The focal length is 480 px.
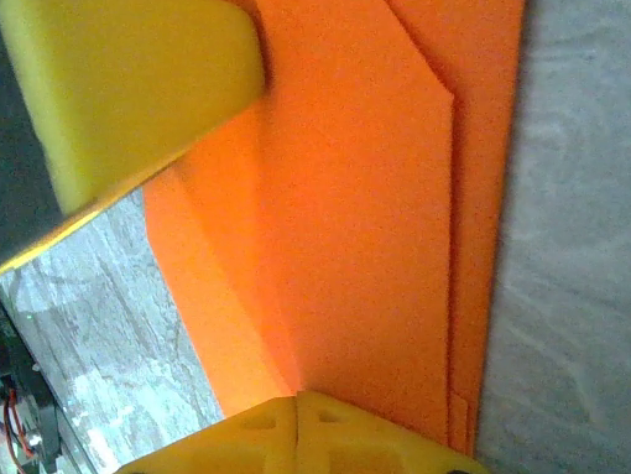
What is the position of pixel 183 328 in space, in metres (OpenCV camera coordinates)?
(-0.036, 0.025, 0.131)

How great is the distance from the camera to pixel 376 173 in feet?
0.223

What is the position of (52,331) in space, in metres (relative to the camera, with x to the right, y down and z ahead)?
(-0.144, 0.051, 0.256)

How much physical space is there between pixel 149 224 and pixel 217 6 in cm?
7.4

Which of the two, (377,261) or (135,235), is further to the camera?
(135,235)

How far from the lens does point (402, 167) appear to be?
0.065 meters

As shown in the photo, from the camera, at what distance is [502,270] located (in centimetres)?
6.1

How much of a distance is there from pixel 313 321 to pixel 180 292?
0.054 m

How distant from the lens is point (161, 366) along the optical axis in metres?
0.150

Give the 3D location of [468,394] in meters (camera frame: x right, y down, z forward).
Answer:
(0.021, 0.022, 0.067)

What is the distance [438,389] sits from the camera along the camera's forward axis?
0.228 ft

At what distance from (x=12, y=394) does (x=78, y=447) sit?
0.366 feet

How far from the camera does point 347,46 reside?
0.067 meters

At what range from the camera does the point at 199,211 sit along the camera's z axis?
0.109m

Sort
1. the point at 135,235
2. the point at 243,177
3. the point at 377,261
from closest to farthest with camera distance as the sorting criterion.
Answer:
the point at 377,261 < the point at 243,177 < the point at 135,235

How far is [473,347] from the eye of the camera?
2.57 inches

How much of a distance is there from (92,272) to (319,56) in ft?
0.482

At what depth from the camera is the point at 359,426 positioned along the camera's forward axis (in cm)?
7.7

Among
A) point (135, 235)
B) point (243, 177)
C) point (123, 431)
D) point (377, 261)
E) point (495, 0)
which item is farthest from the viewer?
point (123, 431)

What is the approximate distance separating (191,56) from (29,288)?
0.262 metres

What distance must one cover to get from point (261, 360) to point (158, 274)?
0.049 meters

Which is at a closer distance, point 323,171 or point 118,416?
point 323,171
